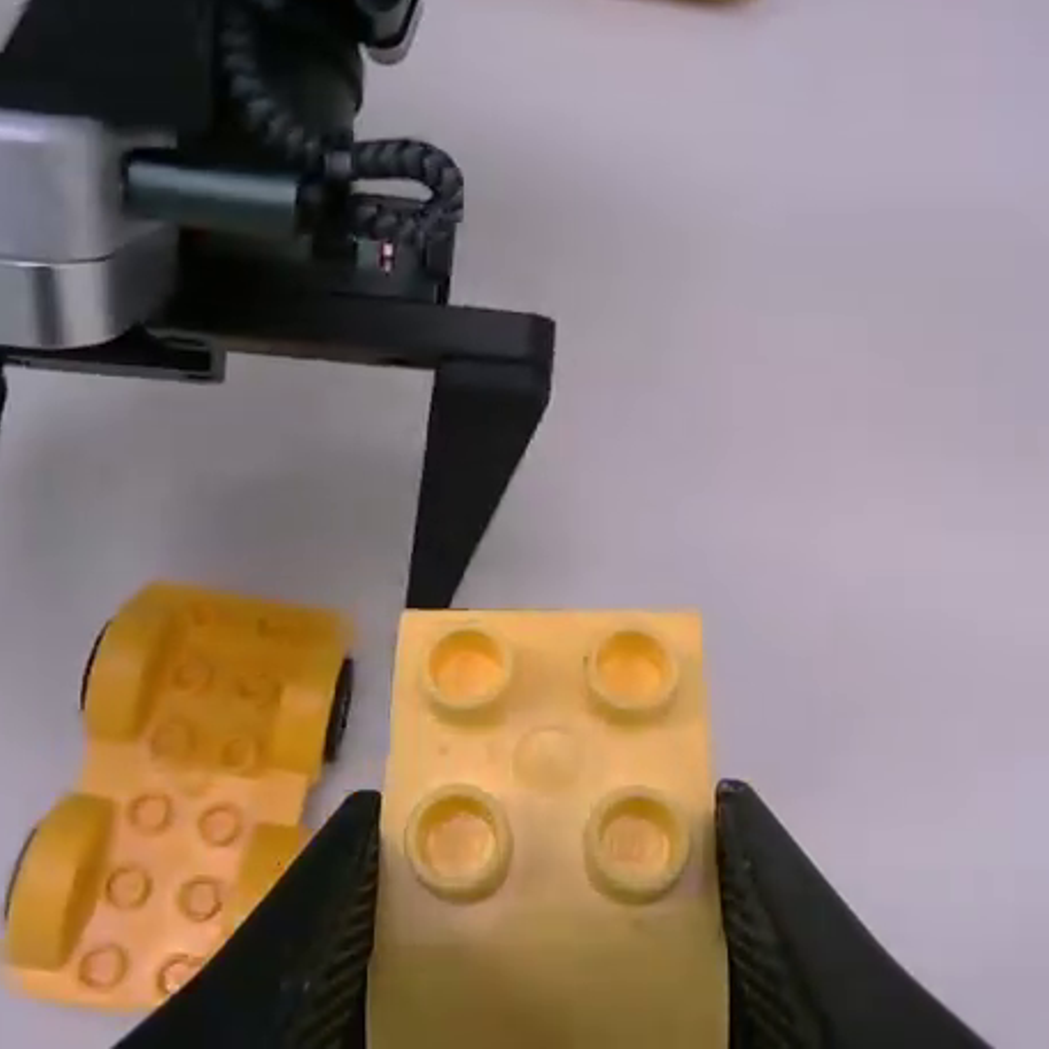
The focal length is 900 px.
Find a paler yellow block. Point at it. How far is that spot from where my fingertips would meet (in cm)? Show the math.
Where the fingertips would meet: at (546, 838), depth: about 9.5 cm
Paler yellow block: at (549, 900), depth: about 8.3 cm
Forward = object depth - fingertip depth = 8.3 - 9.5 = -1.2 cm
Right of the fingertips: about 0.0 cm
Down from the fingertips: about 0.1 cm
Distance = sqrt(forward^2 + right^2 + down^2) = sqrt((-1.2)^2 + 0.0^2 + 0.1^2) = 1.2 cm
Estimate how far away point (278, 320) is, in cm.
15.1
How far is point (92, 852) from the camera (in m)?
0.192
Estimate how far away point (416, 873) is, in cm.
8.2
